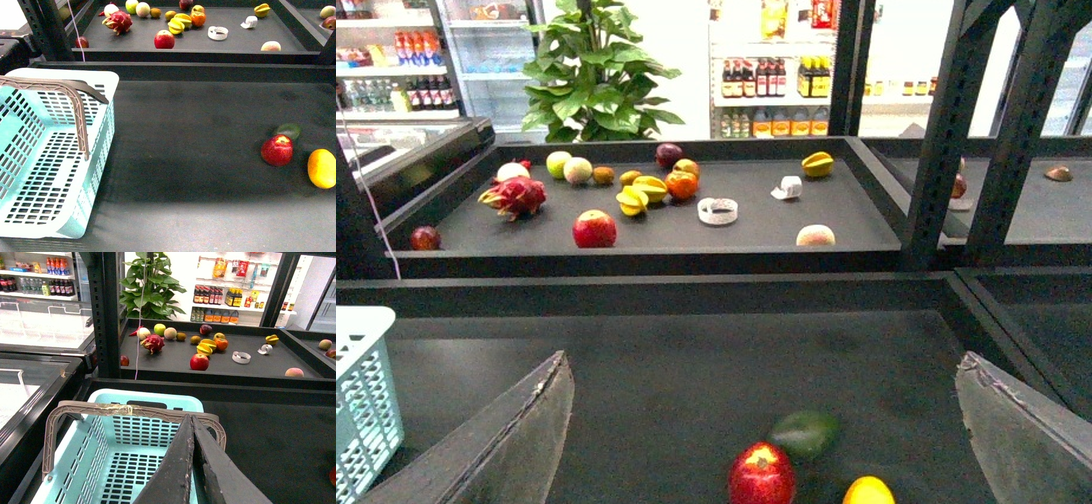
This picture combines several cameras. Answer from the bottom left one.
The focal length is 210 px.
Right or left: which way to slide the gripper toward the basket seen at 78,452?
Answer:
Left
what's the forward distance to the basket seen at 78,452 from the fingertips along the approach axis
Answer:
About 216 millimeters
